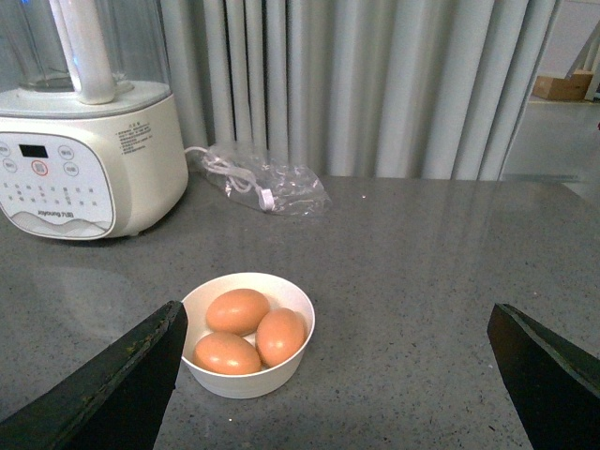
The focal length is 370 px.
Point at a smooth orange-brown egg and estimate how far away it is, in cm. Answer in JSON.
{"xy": [226, 353], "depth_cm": 28.3}
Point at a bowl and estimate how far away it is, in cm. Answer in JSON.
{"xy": [282, 292], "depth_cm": 35.3}
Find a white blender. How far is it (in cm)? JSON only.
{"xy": [92, 157], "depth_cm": 39.6}
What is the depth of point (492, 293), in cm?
41.2
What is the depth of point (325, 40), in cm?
60.8
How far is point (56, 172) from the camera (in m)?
0.405
